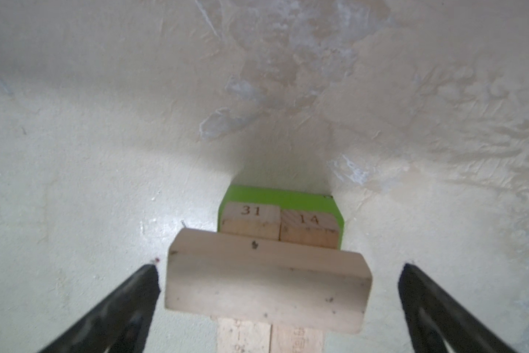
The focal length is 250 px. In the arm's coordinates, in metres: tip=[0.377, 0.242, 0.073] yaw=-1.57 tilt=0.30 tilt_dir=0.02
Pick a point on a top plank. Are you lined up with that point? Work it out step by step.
Top plank: pixel (266, 281)
Going straight down, the gripper lands at: (277, 283)
Offset right in the picture: about -0.004 m
Offset up in the picture: about 0.003 m
Picture right, in the arm's axes = (cos(yaw), sin(yaw)) = (cos(-1.57), sin(-1.57)) = (0.001, -1.000)
Picture up, in the arm's axes = (-sin(yaw), cos(yaw)) = (1.000, 0.001)
Move = offset right * picture right + offset up * picture up = -0.004 * (0.001, -1.000) + 0.003 * (1.000, 0.001) = (0.003, 0.004) m
Goal = tip + move = (0.377, 0.242) + (0.003, 0.004) = (0.380, 0.246) m
Length of the move = sqrt(0.003^2 + 0.004^2) = 0.005 m
Lined up (within 0.02 m)? 0.005 < 0.02, so yes
